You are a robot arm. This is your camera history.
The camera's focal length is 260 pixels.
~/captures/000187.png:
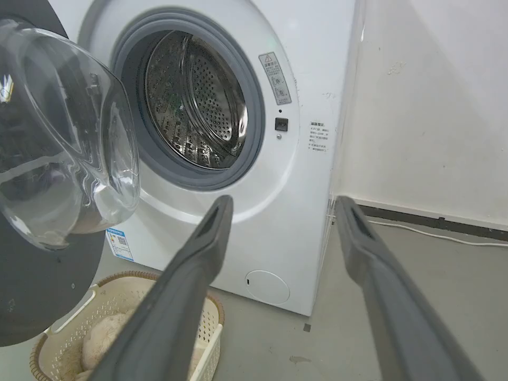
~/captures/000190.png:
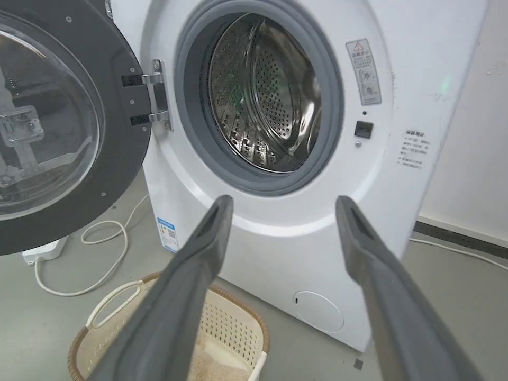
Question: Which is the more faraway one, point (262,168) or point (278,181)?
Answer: Point (262,168)

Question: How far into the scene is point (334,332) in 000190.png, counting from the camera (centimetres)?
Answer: 54 centimetres

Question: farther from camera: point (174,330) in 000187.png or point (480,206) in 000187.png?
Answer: Point (480,206) in 000187.png

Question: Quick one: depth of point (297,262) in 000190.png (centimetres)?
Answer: 51 centimetres

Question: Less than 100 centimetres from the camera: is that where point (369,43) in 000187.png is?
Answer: Yep

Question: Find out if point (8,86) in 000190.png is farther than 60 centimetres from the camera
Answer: Nope

